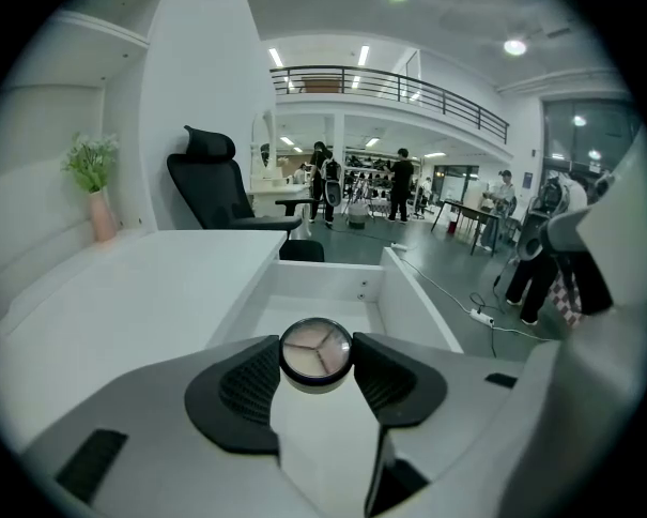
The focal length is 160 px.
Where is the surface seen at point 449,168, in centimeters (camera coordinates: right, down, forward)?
(372.7, -266.1, 371.0)

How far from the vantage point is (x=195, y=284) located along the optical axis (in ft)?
0.464

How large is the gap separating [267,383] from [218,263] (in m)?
0.157

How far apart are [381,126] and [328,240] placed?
3487mm

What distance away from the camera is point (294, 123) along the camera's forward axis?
330.7 cm

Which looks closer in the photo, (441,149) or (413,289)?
(413,289)

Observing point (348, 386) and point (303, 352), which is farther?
point (348, 386)

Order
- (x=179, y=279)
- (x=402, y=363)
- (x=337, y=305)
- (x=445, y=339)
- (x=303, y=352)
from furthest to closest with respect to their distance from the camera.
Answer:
(x=337, y=305) → (x=179, y=279) → (x=445, y=339) → (x=303, y=352) → (x=402, y=363)

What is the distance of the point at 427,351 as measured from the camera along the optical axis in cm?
6.9

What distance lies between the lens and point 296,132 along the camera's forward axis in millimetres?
3470

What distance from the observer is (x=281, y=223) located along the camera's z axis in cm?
44.7

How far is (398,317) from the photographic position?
0.220m

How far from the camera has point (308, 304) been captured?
0.309 meters

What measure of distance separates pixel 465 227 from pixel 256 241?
16.010 ft

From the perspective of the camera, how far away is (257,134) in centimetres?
120.8

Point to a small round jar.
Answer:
[317, 350]

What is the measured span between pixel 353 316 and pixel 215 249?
26.0cm

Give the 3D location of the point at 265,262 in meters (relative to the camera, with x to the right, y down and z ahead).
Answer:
(-0.074, 0.005, 0.200)
